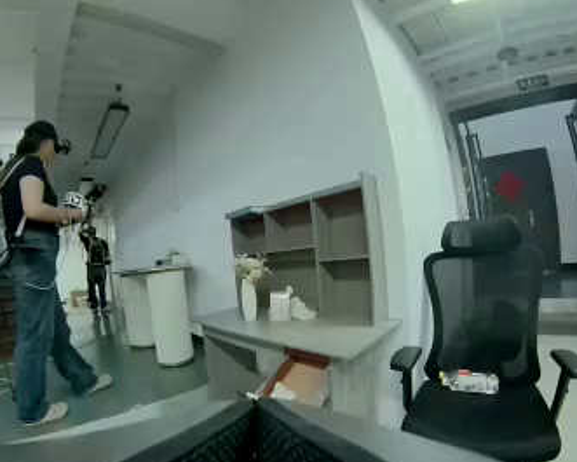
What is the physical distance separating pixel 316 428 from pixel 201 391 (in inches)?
61.82

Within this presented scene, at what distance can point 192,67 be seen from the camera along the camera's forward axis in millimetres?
2127

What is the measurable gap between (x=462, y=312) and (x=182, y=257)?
6.730ft

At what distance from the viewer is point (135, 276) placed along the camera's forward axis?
205.0 cm

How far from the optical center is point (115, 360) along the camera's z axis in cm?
169.5

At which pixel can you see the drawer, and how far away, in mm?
[302,380], 816 mm

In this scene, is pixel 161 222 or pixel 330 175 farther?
pixel 161 222

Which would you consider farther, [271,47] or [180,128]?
[180,128]

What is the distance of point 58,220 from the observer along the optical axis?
997 millimetres

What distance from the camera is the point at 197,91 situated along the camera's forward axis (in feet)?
6.752

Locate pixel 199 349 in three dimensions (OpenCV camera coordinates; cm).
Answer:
(-73.6, 98.2, 197.0)

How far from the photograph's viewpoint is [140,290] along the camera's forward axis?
2044 millimetres

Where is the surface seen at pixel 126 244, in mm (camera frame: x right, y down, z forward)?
(-2315, 150, 3370)

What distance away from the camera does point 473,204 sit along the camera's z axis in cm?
290.6

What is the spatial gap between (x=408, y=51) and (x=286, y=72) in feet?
3.754

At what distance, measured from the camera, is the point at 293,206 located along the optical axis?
4.291 feet

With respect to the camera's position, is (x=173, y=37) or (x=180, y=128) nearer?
(x=173, y=37)

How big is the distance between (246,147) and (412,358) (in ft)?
4.748
